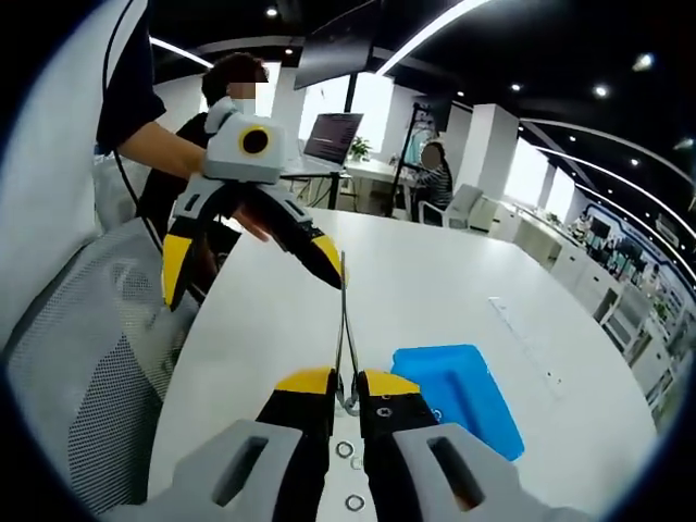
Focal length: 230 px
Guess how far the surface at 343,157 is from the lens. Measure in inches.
Close to 31.4 in.

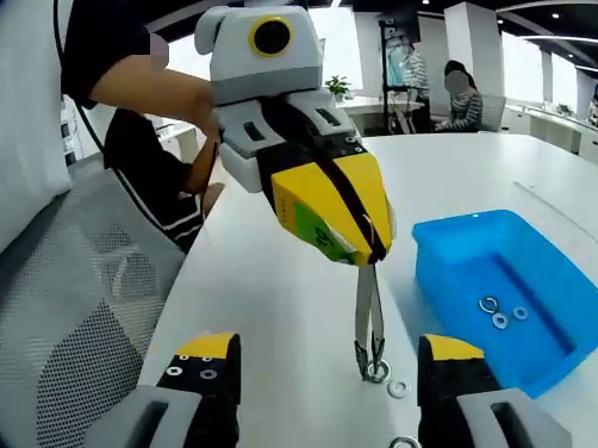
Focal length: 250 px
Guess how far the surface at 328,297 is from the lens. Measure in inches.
Close to 8.6 in.

